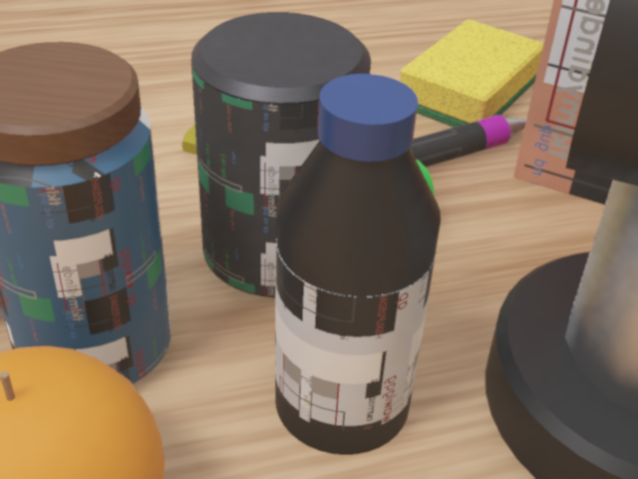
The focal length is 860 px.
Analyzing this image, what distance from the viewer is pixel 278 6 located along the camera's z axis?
24.93 inches

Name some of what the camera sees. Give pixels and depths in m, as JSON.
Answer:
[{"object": "sponge", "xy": [473, 74], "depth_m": 0.510}, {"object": "can", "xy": [259, 130], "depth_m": 0.333}]

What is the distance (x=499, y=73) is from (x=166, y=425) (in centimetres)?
29.8

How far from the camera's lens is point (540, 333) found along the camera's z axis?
0.335 meters

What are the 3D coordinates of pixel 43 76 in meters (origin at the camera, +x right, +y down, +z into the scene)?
(-0.092, -0.055, 0.287)

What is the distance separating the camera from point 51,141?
266 millimetres

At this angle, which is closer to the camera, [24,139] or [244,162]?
[24,139]

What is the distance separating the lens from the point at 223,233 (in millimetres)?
376

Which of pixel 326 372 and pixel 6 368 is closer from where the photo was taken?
pixel 6 368

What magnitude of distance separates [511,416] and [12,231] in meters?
0.192

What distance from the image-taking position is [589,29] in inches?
16.11

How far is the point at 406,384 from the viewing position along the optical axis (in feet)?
1.048

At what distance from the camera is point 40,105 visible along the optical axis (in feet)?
0.895

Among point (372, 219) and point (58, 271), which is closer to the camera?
point (372, 219)

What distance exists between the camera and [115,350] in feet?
1.076

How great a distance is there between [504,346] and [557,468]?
0.049 meters

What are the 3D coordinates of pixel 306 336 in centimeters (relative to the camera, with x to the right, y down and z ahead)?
(-0.4, 3.4, 29.5)

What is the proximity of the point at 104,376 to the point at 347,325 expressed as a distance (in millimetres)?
80
